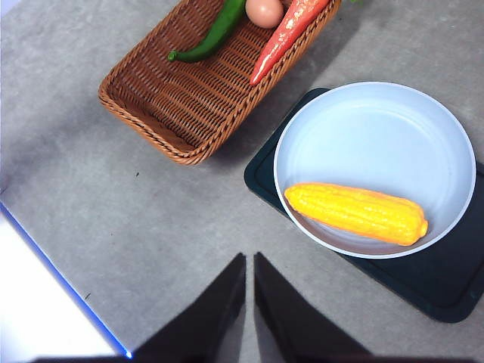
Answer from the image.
Suppose the frame were flipped horizontally; would the orange-yellow corn then be rightward of the peach-coloured egg @ x=265, y=11? Answer in JSON.
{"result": "no"}

Packing a shelf left to right in the order shown in the photo, does the orange-yellow corn go in before or after the green pepper @ x=215, y=34? Answer in JSON.
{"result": "after"}

If the robot turned its wrist camera as little as possible so that the light-blue plate @ x=363, y=128 just slipped out of view, would it turn right or left? Answer in JSON.
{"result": "left"}

